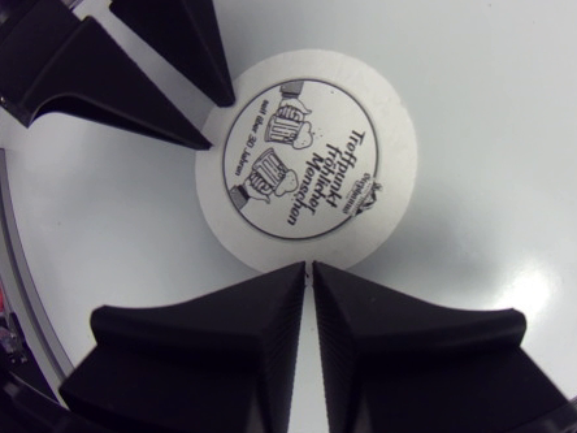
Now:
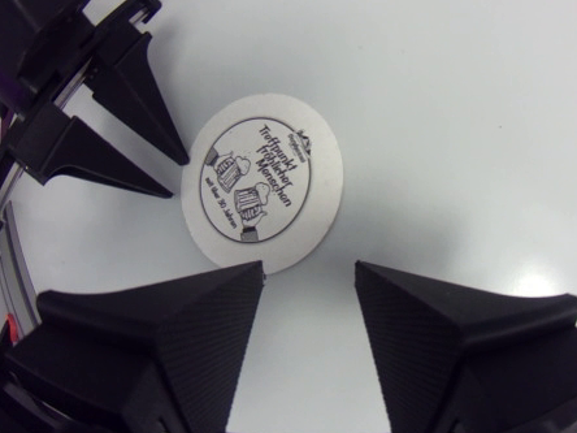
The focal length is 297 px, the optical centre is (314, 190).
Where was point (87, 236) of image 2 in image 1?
[88, 191]
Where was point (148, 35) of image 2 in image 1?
out of view
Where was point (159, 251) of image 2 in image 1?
[187, 218]
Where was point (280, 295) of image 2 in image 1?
hidden
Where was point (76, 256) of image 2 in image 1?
[72, 216]
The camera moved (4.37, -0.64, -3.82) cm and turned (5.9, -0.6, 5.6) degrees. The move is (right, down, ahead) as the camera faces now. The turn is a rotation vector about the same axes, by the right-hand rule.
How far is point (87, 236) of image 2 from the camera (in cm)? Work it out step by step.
In image 1: (88, 191)
Lens distortion: too large to triangulate
Depth by eye ≈ 20.6 cm
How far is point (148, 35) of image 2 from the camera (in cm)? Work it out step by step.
In image 1: out of view, so can't triangulate
Depth by eye ≈ 12.1 cm
